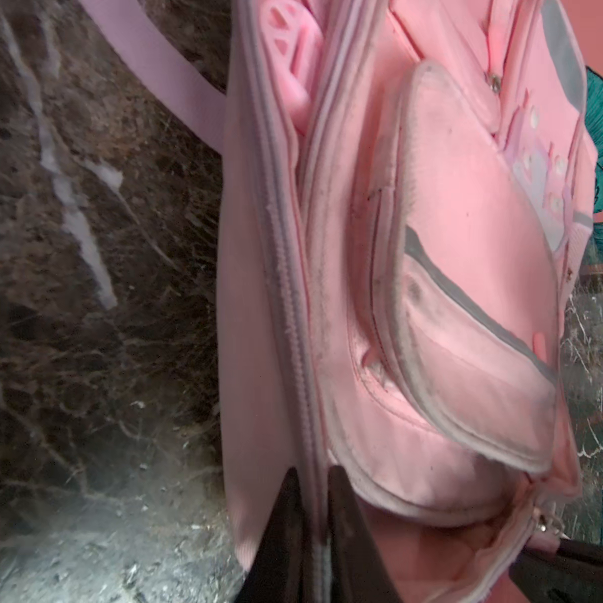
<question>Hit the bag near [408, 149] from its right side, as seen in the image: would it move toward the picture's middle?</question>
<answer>yes</answer>
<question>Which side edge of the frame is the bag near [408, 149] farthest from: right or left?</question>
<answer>left</answer>
